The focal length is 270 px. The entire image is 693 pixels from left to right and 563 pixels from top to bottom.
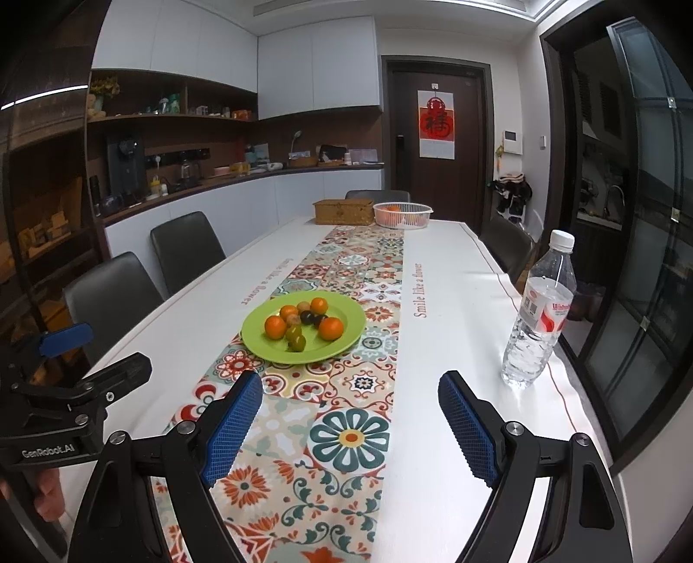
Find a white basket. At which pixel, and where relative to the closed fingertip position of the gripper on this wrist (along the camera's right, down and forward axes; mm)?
[403,215], offset (210, -368, 891)

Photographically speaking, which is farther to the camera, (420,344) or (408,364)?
(420,344)

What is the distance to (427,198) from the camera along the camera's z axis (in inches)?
91.70

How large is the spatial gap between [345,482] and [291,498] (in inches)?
2.33

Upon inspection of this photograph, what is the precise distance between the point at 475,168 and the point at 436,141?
1.450ft

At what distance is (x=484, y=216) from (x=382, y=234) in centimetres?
165.5

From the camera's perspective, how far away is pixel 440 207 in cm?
234.1

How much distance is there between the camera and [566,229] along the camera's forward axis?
1.415m

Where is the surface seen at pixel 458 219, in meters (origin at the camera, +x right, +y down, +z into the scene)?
(1.042, -0.756, 2.351)

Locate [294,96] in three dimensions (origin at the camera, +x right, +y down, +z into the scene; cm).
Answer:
(-44.6, -160.7, 165.3)

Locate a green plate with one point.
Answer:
(338, 341)

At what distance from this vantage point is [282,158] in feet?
7.153

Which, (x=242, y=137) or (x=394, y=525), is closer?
(x=394, y=525)

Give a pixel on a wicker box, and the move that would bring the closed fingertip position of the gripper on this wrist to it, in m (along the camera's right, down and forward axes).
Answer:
[343,211], offset (-0.031, -0.417, 0.997)

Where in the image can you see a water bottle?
(539, 312)

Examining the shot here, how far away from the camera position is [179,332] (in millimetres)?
472

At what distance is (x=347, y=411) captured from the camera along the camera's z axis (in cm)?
31.4

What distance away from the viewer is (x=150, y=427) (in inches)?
10.45

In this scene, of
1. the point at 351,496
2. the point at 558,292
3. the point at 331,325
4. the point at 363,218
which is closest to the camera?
the point at 351,496

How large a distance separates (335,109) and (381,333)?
78.61 inches

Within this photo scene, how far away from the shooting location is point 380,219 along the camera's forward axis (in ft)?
3.628
